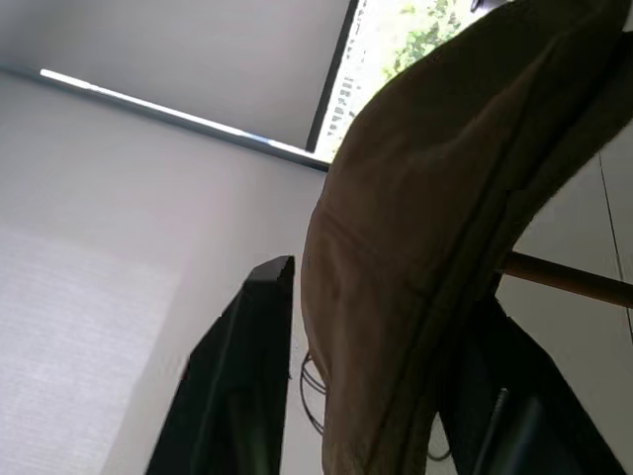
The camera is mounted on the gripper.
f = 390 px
Work out how far the spot at pixel (205, 209) is from the camera's viewpoint. 82.3 cm
Is the spot at pixel (510, 134) or the spot at pixel (176, 264) the nearer one? the spot at pixel (510, 134)
Distance, the spot at pixel (392, 287) to the spot at pixel (402, 352)? 1.2 cm
How far off is the spot at pixel (443, 238) from whoever took this picture? 6.8 cm
